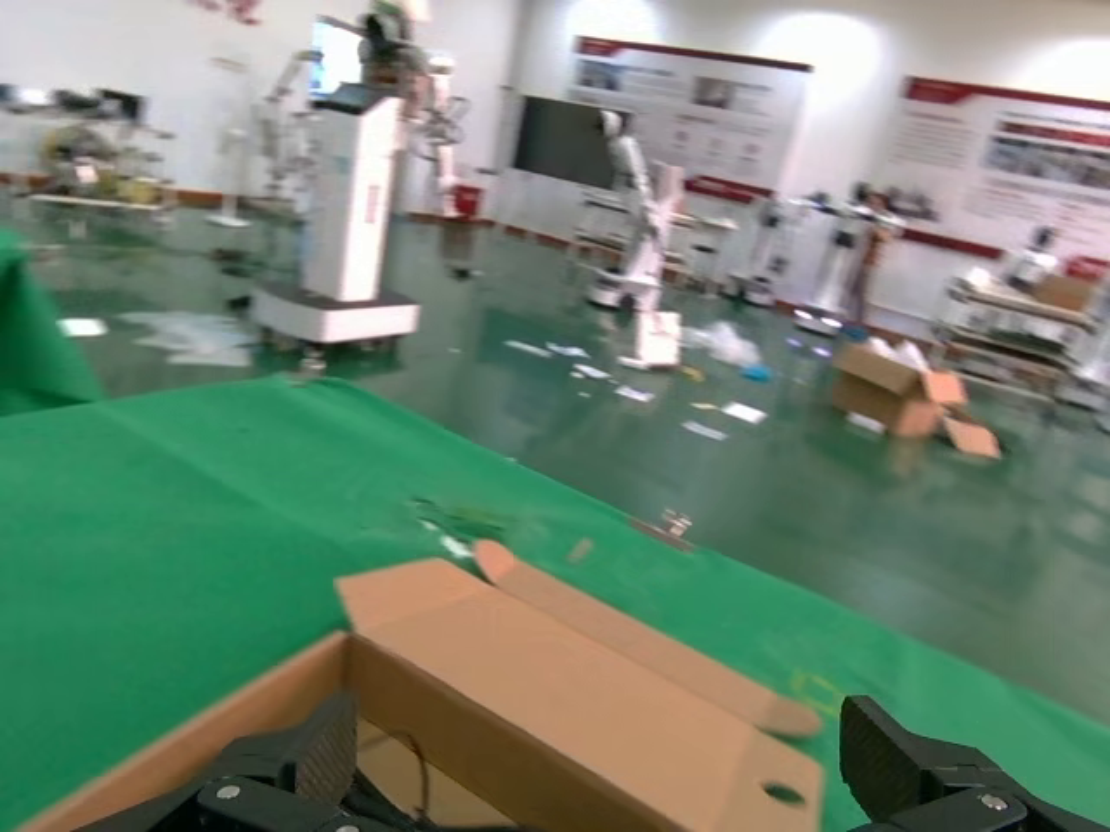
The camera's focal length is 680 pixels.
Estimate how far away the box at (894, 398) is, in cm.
361.2
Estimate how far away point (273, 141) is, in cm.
518.8
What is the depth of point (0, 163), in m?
4.290
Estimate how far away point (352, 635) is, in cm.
41.0
